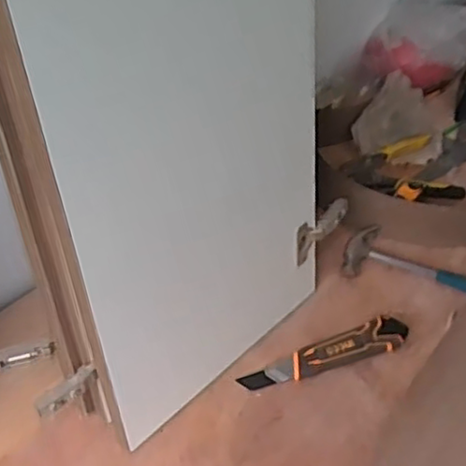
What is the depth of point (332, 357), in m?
0.821
